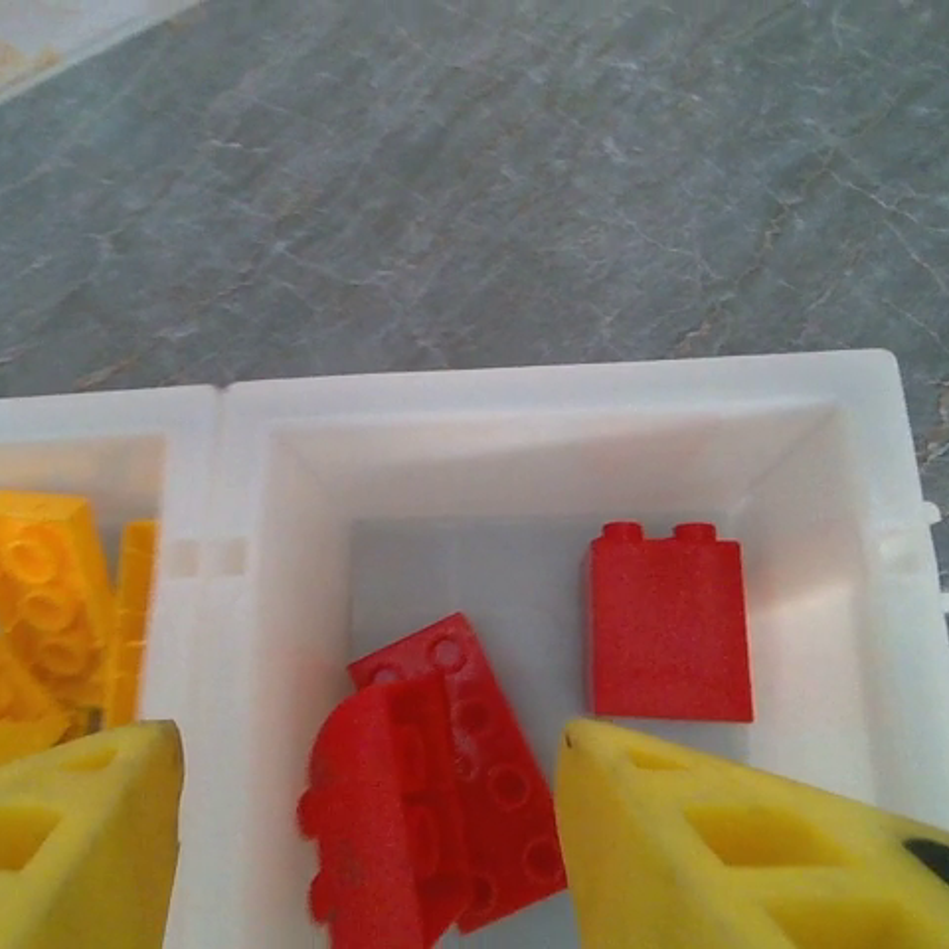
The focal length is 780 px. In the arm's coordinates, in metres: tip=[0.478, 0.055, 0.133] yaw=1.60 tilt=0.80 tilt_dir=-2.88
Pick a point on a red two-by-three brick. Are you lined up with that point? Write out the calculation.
Red two-by-three brick: at (380, 809)
Where the gripper would land if lowered straight down: (448, 744)
Gap right in the picture ≈ -0.010 m
Gap up in the picture ≈ -0.012 m
Picture right, in the arm's axes = (cos(yaw), sin(yaw)) = (cos(1.60), sin(1.60)) = (-0.029, 1.000)
Picture up, in the arm's axes = (-sin(yaw), cos(yaw)) = (-1.000, -0.029)
Move = gap right · picture right + gap up · picture up = -0.010 · (-0.029, 1.000) + (-0.012) · (-1.000, -0.029) = (0.012, -0.010) m
Target = tip + move = (0.478, 0.055) + (0.012, -0.010) = (0.490, 0.045) m
Distance to move = √(0.012² + (-0.010)²) = 0.016 m
Lined up (within 0.02 m)? 0.016 < 0.02, so yes
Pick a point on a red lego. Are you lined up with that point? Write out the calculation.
Red lego: at (669, 657)
Where the gripper would land if lowered straight down: (448, 744)
Gap right in the picture ≈ 0.047 m
Gap up in the picture ≈ 0.017 m
Picture right, in the arm's axes = (cos(yaw), sin(yaw)) = (cos(1.60), sin(1.60)) = (-0.029, 1.000)
Picture up, in the arm's axes = (-sin(yaw), cos(yaw)) = (-1.000, -0.029)
Move = gap right · picture right + gap up · picture up = 0.047 · (-0.029, 1.000) + 0.017 · (-1.000, -0.029) = (-0.018, 0.047) m
Target = tip + move = (0.478, 0.055) + (-0.018, 0.047) = (0.460, 0.102) m
Distance to move = √((-0.018)² + 0.047²) = 0.050 m
Lined up (within 0.02 m)? 0.050 ≥ 0.02, so no
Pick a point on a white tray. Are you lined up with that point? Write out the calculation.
White tray: at (341, 513)
Where the gripper would land if lowered straight down: (448, 744)
Gap right in the picture ≈ -0.029 m
Gap up in the picture ≈ 0.056 m
Picture right, in the arm's axes = (cos(yaw), sin(yaw)) = (cos(1.60), sin(1.60)) = (-0.029, 1.000)
Picture up, in the arm's axes = (-sin(yaw), cos(yaw)) = (-1.000, -0.029)
Move = gap right · picture right + gap up · picture up = -0.029 · (-0.029, 1.000) + 0.056 · (-1.000, -0.029) = (-0.055, -0.031) m
Target = tip + move = (0.478, 0.055) + (-0.055, -0.031) = (0.423, 0.024) m
Distance to move = √((-0.055)² + (-0.031)²) = 0.063 m
Lined up (within 0.02 m)? 0.063 ≥ 0.02, so no
